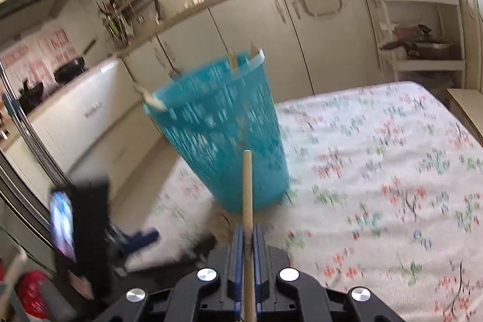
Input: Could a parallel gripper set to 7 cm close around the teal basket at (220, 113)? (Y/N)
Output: N
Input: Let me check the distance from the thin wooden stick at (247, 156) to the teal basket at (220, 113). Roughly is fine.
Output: 4 cm
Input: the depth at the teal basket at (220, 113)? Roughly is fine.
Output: 18 cm
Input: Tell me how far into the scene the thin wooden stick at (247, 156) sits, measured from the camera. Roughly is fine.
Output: 17 cm
